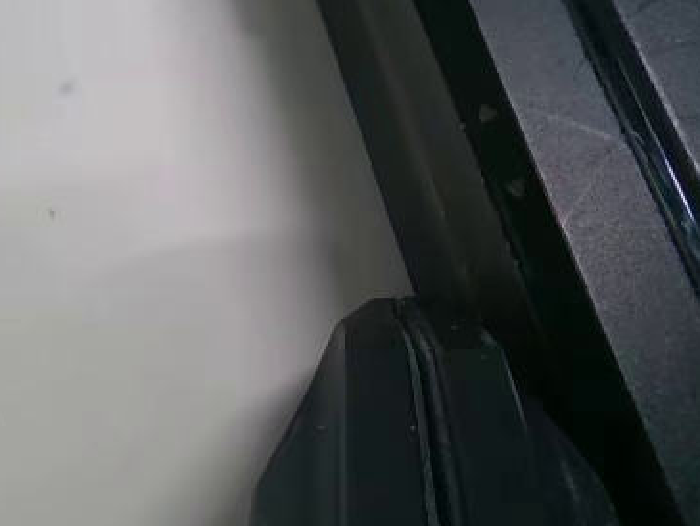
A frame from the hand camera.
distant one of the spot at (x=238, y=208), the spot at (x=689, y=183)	the spot at (x=238, y=208)
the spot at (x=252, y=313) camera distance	101 millimeters
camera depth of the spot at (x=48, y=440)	89 millimeters
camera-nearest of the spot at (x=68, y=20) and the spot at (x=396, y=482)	the spot at (x=396, y=482)
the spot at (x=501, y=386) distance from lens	72 millimeters
